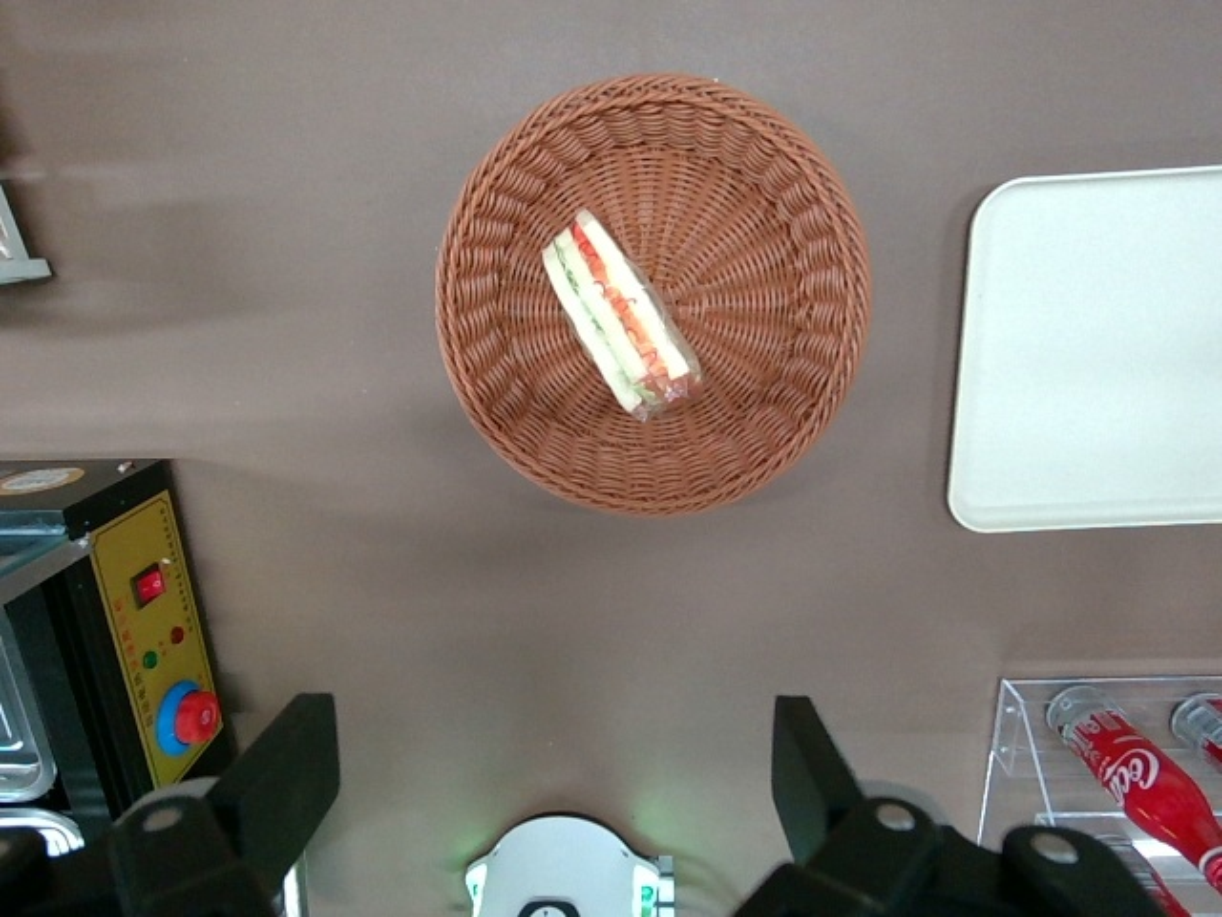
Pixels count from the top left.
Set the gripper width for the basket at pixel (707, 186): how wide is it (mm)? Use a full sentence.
From the image, the width of the basket at pixel (707, 186) is estimated at 287 mm.
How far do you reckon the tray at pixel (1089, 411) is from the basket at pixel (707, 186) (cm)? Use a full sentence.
A straight line from the tray at pixel (1089, 411) to the basket at pixel (707, 186) would be 33.9 cm long.
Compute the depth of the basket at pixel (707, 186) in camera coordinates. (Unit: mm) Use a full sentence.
Relative to the camera, the basket at pixel (707, 186) sits at a depth of 510 mm.
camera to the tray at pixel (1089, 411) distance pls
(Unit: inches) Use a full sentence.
Along the camera's viewing axis, the tray at pixel (1089, 411) is 22.2 in out.
